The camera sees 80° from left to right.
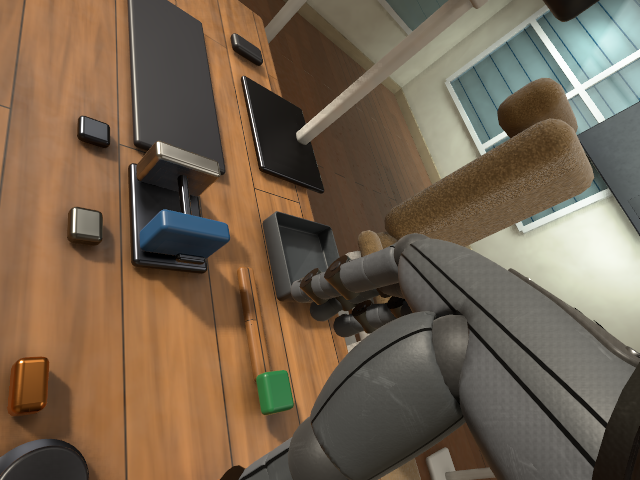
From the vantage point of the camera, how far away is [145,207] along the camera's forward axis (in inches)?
22.89

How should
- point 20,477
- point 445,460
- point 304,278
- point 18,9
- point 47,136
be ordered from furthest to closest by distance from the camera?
point 445,460
point 18,9
point 47,136
point 20,477
point 304,278

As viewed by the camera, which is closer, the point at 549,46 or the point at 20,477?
the point at 20,477

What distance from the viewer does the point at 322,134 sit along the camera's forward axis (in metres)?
3.281

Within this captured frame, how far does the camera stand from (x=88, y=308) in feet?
1.564

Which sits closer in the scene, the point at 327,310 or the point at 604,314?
the point at 327,310

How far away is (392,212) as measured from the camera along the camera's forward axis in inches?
59.46

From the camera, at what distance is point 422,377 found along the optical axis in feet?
0.240

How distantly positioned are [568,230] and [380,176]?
206.0 cm

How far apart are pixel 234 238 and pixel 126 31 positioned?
18.41 inches

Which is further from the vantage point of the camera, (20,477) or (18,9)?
(18,9)

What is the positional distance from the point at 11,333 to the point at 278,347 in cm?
38.2

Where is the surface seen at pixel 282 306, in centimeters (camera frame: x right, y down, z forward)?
(-7.2, 12.8, 72.7)

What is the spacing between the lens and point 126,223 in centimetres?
56.7

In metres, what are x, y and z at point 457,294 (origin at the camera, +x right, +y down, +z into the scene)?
(0.030, 0.012, 0.083)

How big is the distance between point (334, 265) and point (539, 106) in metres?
1.427

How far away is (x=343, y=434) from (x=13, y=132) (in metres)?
0.622

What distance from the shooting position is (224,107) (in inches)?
34.51

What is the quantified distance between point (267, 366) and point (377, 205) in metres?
2.954

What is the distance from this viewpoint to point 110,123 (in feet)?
2.052

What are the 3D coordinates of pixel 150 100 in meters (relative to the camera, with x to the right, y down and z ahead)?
(-0.308, -0.254, 0.690)

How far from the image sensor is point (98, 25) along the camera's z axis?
2.307 ft

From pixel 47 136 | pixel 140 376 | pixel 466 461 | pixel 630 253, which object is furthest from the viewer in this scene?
pixel 630 253
